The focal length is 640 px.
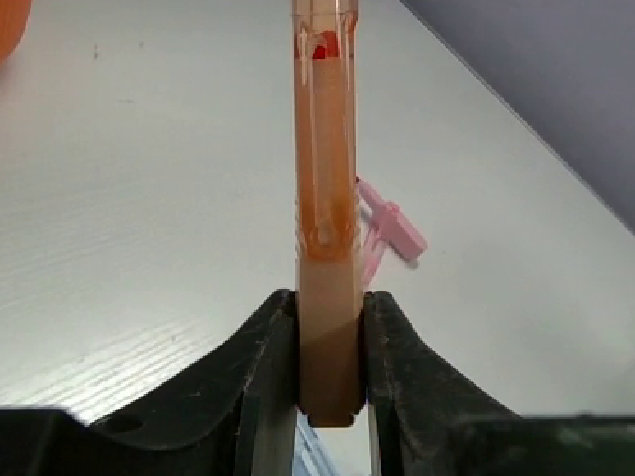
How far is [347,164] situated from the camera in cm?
12.4

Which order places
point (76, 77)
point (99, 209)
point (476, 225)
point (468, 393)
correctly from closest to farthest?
point (468, 393), point (99, 209), point (76, 77), point (476, 225)

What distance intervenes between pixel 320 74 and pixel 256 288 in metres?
0.303

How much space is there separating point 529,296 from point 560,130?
0.327 meters

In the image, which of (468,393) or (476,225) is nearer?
(468,393)

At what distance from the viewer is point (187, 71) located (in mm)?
530

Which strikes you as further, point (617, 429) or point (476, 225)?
point (476, 225)

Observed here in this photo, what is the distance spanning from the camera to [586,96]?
74.7cm

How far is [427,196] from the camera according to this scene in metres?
0.566

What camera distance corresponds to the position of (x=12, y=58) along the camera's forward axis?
0.452m

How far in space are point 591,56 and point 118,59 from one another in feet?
1.743

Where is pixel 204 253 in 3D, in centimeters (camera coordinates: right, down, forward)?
(-7.2, 1.0, 41.5)

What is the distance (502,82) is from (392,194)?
36.1 cm

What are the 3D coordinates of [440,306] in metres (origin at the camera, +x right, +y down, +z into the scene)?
(0.093, 0.051, 0.482)

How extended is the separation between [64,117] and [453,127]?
0.390 metres

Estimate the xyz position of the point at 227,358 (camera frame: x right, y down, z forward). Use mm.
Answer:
(-14, 19, 102)

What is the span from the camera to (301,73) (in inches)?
4.85

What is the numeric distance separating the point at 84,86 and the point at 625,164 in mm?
597

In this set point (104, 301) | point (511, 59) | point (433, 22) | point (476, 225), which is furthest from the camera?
point (433, 22)

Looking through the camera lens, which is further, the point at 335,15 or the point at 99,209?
the point at 99,209

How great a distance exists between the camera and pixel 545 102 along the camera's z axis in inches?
30.89

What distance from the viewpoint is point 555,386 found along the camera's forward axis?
480 mm

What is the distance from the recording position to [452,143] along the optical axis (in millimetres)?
647
